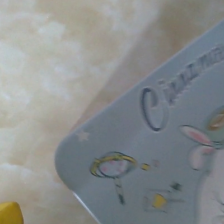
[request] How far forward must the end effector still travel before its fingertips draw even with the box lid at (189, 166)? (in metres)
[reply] Roughly 0.032 metres.
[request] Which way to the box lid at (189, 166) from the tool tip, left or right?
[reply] Going by the photo, right.
